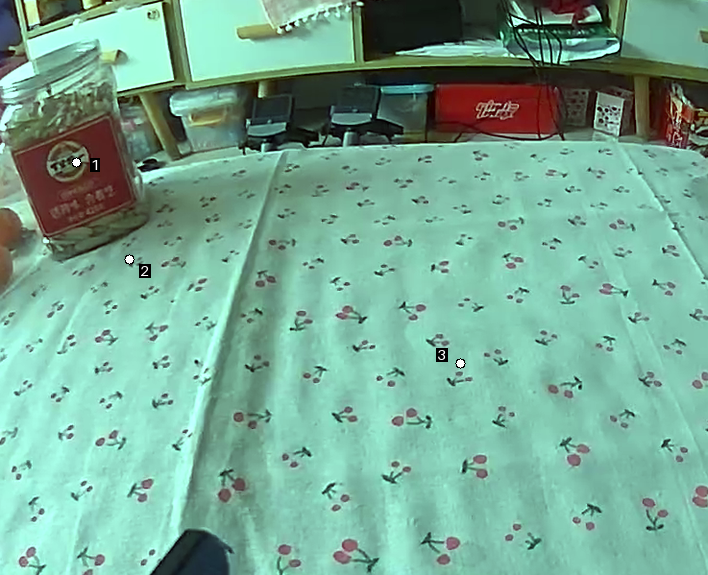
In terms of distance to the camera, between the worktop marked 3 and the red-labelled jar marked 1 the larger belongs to the red-labelled jar.
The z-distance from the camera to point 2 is 0.415 meters.
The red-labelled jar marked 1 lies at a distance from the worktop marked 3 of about 0.313 meters.
